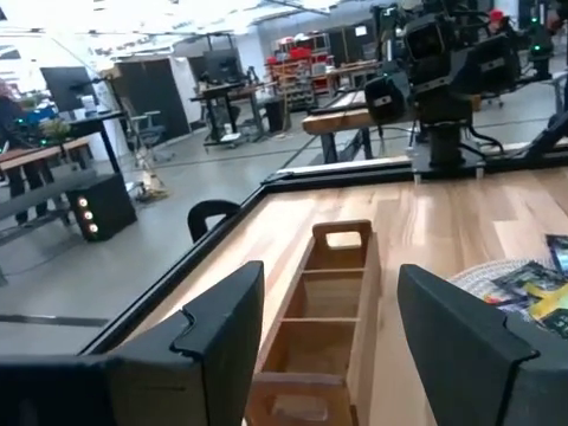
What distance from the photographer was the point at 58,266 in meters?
3.26

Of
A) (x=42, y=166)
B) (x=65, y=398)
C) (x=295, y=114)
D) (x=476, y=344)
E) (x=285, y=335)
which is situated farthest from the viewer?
(x=295, y=114)

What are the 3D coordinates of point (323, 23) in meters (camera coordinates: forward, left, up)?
(4.981, -0.519, 2.476)

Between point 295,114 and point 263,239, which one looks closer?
point 263,239

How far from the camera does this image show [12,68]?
4.26 meters

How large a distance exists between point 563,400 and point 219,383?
0.05 meters

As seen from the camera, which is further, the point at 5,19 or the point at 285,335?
the point at 5,19

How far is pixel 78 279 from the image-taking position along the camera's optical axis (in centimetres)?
291.3

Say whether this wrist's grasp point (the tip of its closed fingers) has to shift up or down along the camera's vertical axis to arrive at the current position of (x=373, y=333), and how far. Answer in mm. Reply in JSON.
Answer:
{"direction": "down", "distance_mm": 85}

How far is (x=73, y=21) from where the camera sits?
4.84 metres

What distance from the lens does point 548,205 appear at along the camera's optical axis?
1.659 feet

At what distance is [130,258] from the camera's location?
3.09 meters

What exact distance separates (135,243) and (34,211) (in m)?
1.41

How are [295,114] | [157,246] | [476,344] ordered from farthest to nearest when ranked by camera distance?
[295,114] > [157,246] > [476,344]

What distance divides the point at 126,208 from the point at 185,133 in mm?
2065

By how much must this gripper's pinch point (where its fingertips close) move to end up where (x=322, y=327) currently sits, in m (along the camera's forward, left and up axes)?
(0.207, -0.016, -0.074)

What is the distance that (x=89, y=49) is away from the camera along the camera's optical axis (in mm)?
5024

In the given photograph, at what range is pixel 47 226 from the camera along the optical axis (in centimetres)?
436.7

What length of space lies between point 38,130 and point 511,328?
13.542 ft

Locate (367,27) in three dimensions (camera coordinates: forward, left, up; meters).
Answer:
(4.751, -1.046, 2.319)

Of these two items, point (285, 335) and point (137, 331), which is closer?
point (285, 335)

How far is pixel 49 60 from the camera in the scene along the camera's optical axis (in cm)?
464.5

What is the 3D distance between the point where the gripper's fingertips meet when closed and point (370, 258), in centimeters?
28.8

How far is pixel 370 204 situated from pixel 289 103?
15.867 feet

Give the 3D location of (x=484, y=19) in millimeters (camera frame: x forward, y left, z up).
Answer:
(545, -294, 284)

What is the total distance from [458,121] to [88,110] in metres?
4.33

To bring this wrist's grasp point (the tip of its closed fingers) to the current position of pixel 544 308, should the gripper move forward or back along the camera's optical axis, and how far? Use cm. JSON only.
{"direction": "forward", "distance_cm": 18.1}
